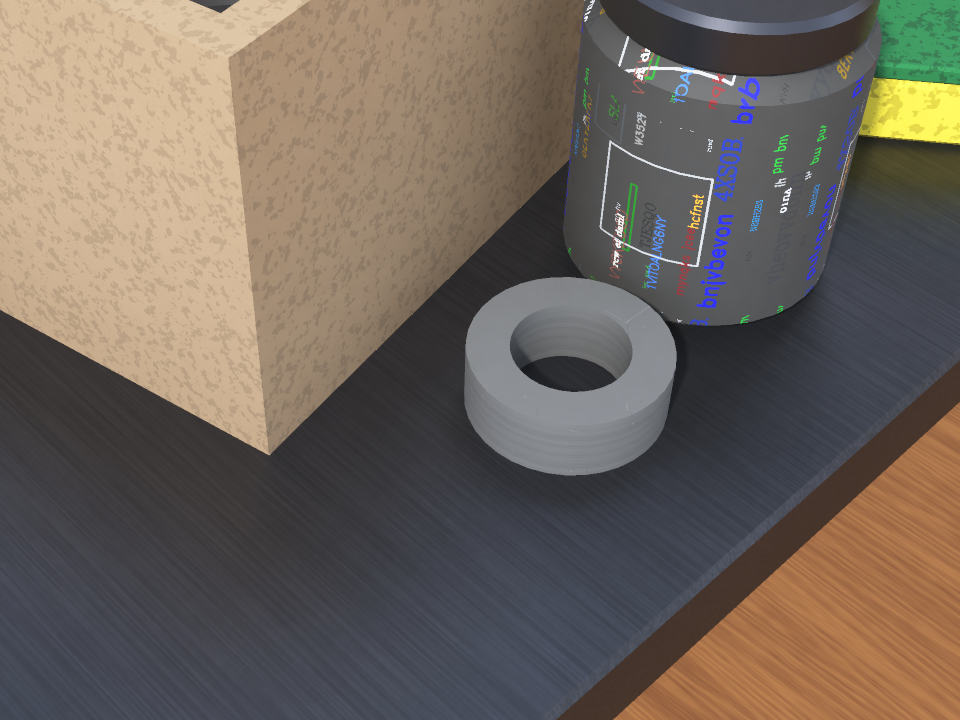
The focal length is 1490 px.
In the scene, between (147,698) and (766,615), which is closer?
(147,698)

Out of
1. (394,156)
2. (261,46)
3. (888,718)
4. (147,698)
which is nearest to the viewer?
(261,46)

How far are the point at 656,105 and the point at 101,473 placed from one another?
0.549ft

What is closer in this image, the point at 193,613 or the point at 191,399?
the point at 193,613

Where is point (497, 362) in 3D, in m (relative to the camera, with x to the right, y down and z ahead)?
(0.004, 0.001, 0.383)

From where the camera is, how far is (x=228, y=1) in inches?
20.43

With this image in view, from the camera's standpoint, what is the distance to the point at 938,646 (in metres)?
1.234

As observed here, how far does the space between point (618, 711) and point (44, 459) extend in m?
0.158

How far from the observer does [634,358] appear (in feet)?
1.264

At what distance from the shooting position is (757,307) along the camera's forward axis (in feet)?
1.352

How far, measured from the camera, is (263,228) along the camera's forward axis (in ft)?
1.101

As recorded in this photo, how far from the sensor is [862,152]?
0.483 metres

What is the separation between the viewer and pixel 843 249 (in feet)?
1.470

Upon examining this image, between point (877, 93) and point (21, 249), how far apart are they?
267 mm

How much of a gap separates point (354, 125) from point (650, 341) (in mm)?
98

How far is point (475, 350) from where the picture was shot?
0.385 m

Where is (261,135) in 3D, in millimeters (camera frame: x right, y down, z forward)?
(-47, -48, 320)

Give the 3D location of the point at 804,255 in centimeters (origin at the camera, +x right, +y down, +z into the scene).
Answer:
(8.9, -2.9, 40.7)

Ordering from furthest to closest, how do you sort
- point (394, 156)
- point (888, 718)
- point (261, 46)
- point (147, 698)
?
point (888, 718)
point (394, 156)
point (147, 698)
point (261, 46)

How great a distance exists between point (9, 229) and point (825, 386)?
0.222m

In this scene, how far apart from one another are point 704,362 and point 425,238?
0.084 m

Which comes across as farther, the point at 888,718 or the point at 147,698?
the point at 888,718

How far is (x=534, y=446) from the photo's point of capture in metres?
0.376
